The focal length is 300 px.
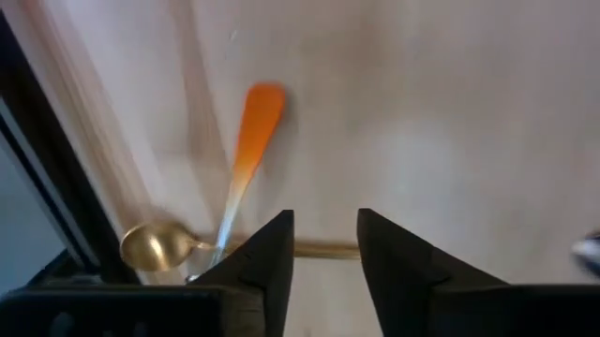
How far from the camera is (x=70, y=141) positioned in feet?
0.52

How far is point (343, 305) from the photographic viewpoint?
0.18 m

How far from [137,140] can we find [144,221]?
0.06 metres

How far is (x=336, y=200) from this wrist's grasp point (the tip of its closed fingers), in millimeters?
37

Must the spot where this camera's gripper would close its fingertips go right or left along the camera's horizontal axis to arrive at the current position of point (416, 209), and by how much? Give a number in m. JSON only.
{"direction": "right", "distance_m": 0.042}

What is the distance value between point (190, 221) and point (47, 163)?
79 millimetres

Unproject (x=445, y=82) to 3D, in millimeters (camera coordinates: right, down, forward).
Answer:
(52, -32, 110)

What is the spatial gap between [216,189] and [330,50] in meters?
0.09

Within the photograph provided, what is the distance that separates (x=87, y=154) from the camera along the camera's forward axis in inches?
6.39

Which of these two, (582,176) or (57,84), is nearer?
(582,176)

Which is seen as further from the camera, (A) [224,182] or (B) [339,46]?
(A) [224,182]

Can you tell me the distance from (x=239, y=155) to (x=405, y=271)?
0.300 feet

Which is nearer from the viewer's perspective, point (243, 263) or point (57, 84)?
point (243, 263)

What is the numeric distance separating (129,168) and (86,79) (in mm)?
47

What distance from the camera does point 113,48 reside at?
5.07 inches

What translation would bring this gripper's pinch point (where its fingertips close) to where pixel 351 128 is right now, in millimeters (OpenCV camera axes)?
(10, -37, 16)

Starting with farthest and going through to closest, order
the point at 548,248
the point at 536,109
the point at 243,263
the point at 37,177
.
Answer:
the point at 37,177 > the point at 548,248 > the point at 536,109 > the point at 243,263

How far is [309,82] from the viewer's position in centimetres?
12.0

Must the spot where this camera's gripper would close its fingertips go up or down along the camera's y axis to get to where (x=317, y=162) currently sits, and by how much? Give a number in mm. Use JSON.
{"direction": "up", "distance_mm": 23}

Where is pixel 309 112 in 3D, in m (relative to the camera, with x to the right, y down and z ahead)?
(0.003, -0.024, 0.126)

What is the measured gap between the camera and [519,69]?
103mm

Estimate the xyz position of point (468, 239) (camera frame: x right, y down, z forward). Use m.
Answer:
(0.078, 0.032, 0.141)

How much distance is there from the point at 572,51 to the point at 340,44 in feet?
0.25

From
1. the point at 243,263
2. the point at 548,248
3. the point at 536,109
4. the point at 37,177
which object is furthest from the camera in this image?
the point at 37,177

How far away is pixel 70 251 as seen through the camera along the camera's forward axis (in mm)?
188

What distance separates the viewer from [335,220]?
152 millimetres

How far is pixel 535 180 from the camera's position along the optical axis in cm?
12.1
